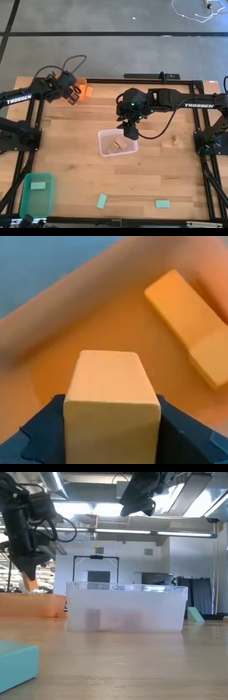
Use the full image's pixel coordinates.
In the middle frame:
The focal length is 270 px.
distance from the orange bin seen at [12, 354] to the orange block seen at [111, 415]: 0.181 m
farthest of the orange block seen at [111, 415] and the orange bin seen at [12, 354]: the orange bin
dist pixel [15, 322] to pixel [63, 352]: 0.056 m
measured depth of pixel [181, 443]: 0.075 m
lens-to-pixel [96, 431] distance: 0.087 m
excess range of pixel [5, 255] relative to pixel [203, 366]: 1.233 m
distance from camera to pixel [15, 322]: 0.221 m
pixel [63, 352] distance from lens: 0.258 m
